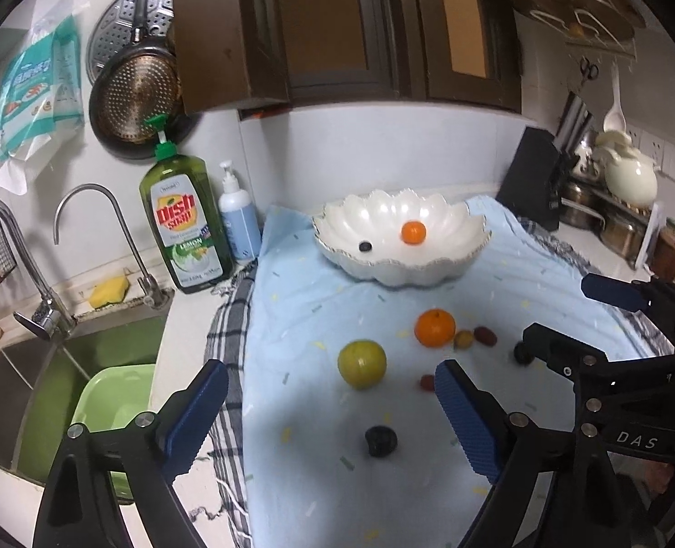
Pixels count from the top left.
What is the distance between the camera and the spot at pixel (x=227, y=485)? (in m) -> Roughly 0.178 m.
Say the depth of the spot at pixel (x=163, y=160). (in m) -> 0.334 m or so.
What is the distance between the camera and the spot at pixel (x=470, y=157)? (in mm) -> Roughly 577 mm.
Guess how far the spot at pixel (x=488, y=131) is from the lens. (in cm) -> Depth: 55.0 cm.
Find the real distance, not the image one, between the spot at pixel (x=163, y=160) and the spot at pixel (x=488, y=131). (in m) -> roughly 0.686 m
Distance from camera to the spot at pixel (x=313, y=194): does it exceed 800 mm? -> No.
